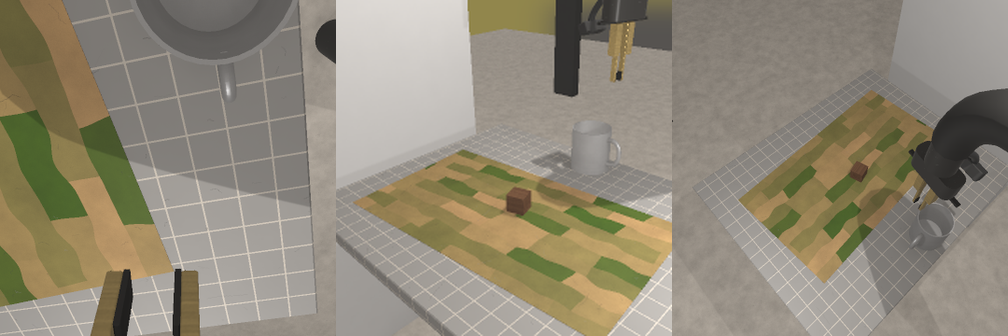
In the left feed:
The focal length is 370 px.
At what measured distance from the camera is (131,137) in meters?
0.350

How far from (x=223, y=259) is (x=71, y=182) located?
184 millimetres

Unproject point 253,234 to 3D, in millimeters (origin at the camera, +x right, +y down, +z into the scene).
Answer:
(91, 71, 394)

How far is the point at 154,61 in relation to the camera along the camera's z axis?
12.38 inches

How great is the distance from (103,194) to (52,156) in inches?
2.40

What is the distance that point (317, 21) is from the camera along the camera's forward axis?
0.909 meters

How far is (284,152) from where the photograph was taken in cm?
34.6

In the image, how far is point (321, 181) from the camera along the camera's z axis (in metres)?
1.123

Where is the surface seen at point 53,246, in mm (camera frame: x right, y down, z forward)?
(-125, 85, 419)

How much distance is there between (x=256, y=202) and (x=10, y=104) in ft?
0.816

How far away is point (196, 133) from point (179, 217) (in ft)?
0.317

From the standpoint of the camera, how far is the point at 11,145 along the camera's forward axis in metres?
0.362

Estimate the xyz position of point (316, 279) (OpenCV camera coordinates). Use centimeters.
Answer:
(53.5, 40.2, 131.5)

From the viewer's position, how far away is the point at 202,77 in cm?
31.8

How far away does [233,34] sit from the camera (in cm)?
26.2

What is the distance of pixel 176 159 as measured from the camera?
1.172 ft
